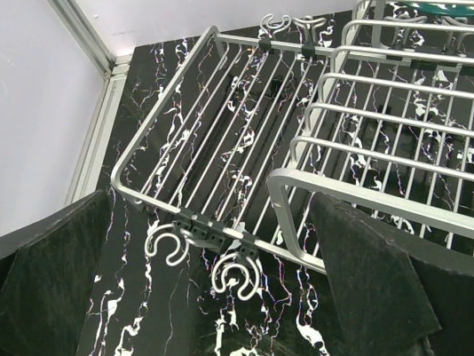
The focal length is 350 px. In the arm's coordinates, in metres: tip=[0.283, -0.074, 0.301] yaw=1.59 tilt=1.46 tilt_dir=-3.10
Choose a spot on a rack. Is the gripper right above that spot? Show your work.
Rack: at (308, 116)
Spot straight below the gripper: (280, 317)
Gap right in the picture ≈ 0.052 m
Gap up in the picture ≈ 0.100 m
Picture right, in the arm's axes = (cos(yaw), sin(yaw)) = (cos(1.59), sin(1.59)) = (-0.019, 1.000)
Picture up, in the arm's axes = (-sin(yaw), cos(yaw)) = (-1.000, -0.019)
Move = gap right × picture right + gap up × picture up = 0.052 × (-0.019, 1.000) + 0.100 × (-1.000, -0.019) = (-0.101, 0.050) m
Target = tip + move = (0.283, -0.074) + (-0.101, 0.050) = (0.182, -0.024) m
Distance to move = √((-0.101)² + 0.050²) = 0.113 m
Lined up (within 0.02 m)? 0.113 ≥ 0.02, so no
